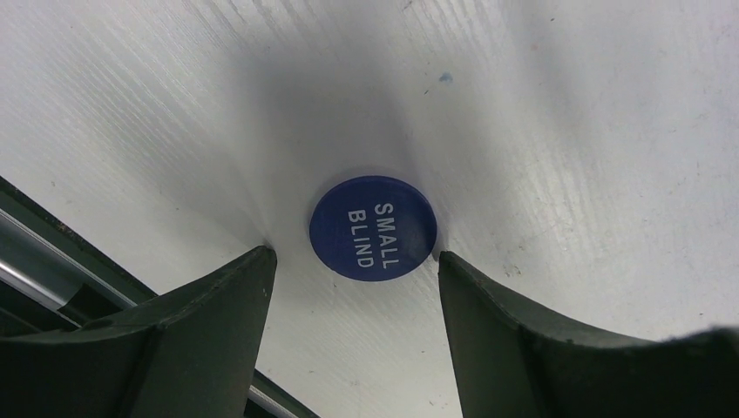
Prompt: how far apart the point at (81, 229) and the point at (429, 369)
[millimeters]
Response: Close to 170 mm.

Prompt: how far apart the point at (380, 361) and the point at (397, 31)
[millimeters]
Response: Close to 154 mm.

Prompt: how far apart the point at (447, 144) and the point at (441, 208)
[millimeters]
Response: Close to 26 mm.

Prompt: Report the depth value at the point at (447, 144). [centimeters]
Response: Looks like 12 cm.

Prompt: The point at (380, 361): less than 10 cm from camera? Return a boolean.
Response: false

